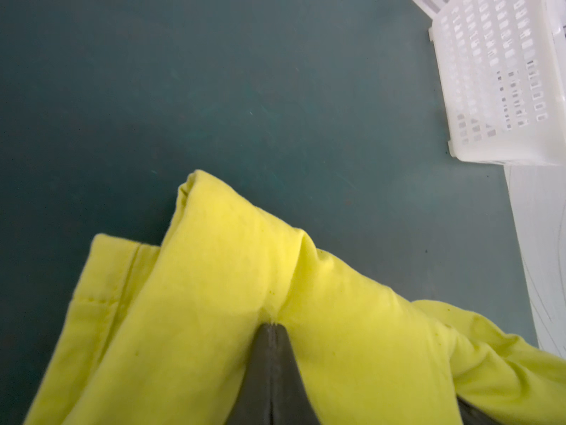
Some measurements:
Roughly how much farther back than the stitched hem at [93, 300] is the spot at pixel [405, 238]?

14.0 cm more distance.

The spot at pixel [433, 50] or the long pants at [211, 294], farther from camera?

The spot at pixel [433, 50] is farther.

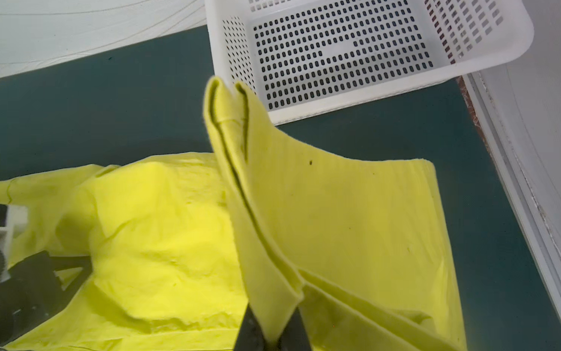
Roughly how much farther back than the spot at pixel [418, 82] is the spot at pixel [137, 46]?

16.6 cm more distance.

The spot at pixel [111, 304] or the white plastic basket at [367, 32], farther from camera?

The white plastic basket at [367, 32] is farther.

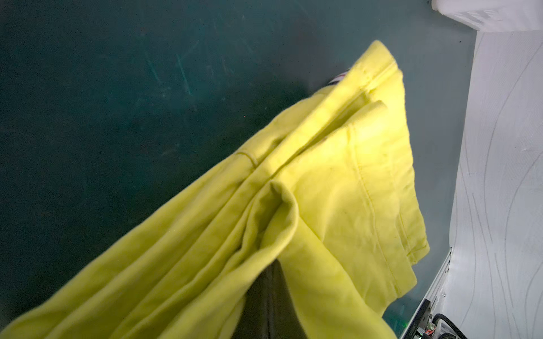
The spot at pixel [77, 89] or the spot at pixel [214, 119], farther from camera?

The spot at pixel [214, 119] is farther.

